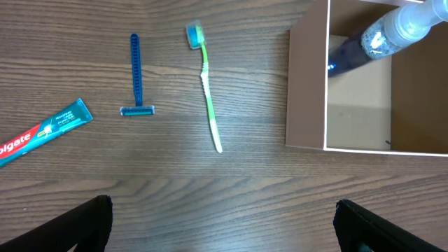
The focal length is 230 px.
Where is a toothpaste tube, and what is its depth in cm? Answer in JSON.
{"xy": [73, 116], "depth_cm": 29.4}
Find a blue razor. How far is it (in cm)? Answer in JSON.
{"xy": [138, 110], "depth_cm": 30.5}
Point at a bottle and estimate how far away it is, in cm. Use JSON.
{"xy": [403, 26], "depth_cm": 23.7}
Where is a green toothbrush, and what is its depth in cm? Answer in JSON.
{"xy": [194, 32], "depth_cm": 32.1}
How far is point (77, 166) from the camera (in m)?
0.301
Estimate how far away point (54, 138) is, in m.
0.291
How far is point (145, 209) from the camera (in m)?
0.312
